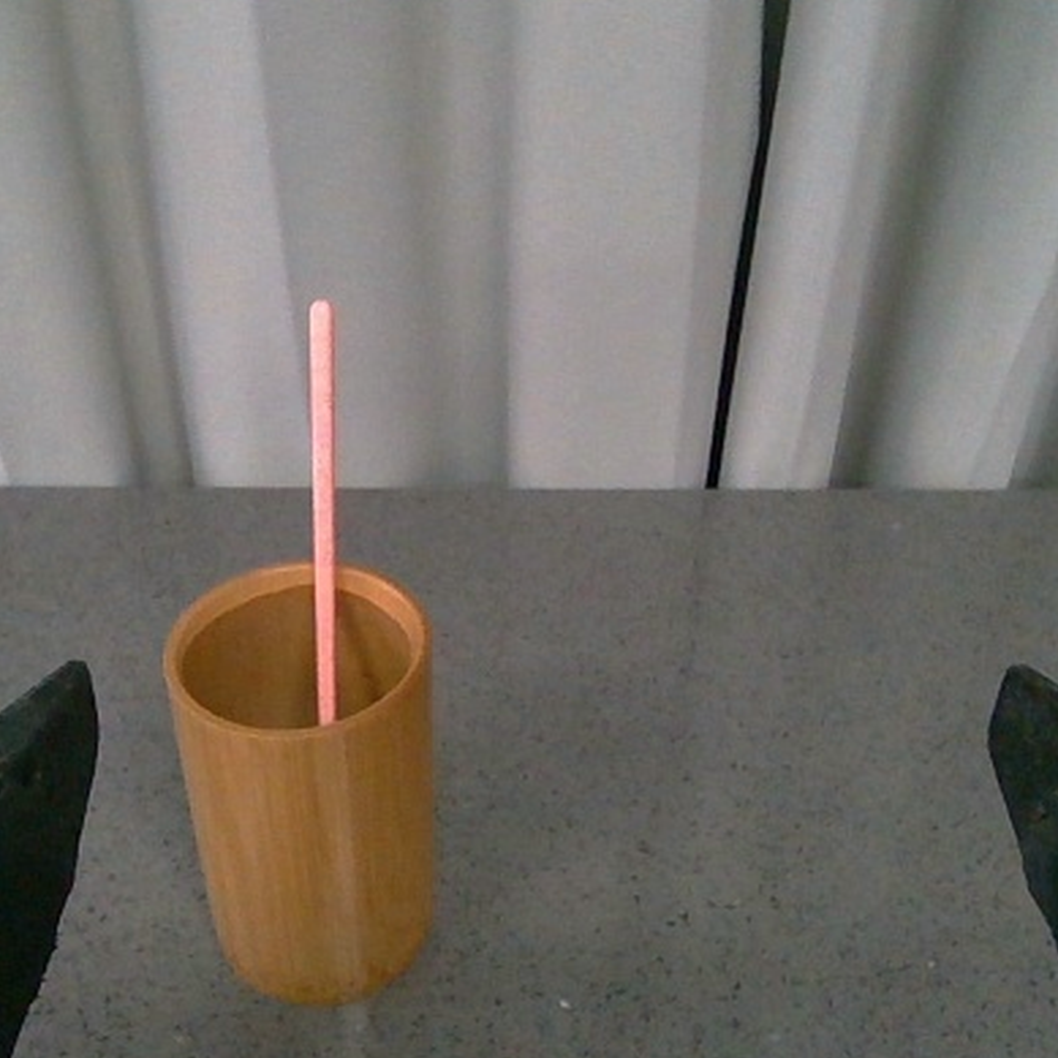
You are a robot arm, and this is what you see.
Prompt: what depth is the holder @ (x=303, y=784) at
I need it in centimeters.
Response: 30.7 cm

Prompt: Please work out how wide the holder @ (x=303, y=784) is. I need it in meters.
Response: 0.075 m

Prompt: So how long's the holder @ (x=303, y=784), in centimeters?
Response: 14.6 cm

